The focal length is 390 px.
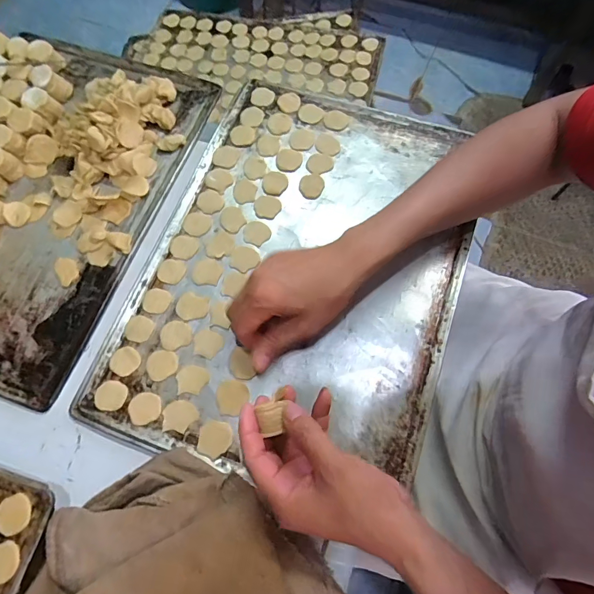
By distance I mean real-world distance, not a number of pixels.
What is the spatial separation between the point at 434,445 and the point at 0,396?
48.7 centimetres

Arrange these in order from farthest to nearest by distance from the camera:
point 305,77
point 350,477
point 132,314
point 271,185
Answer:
point 305,77 → point 271,185 → point 132,314 → point 350,477

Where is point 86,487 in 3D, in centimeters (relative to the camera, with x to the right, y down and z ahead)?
(-20.1, 18.3, 37.7)

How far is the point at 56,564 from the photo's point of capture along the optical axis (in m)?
0.330

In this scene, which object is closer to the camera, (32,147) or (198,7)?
(32,147)

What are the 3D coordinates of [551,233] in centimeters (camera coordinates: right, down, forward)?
(86.4, -21.5, 130.2)

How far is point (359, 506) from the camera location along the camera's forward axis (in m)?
0.271

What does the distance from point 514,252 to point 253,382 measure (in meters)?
1.193

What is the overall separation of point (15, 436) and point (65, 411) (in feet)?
0.177

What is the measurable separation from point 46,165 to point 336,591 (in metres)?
0.572

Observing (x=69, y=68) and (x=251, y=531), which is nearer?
(x=251, y=531)

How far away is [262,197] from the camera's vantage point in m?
0.465

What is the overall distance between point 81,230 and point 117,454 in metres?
0.263

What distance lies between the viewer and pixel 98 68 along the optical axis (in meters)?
0.543

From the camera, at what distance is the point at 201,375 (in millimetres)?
402

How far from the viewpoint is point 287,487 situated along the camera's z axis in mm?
298

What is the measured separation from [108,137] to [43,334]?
9.55 inches

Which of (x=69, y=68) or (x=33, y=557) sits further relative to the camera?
(x=69, y=68)

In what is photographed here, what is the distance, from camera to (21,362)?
1.375 feet

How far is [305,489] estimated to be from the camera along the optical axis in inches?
11.41

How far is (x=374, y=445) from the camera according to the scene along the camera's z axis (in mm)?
364

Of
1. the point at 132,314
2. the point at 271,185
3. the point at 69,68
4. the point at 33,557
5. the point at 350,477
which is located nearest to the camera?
the point at 350,477

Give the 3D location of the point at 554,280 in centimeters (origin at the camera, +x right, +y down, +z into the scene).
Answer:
(81.8, -5.3, 121.9)
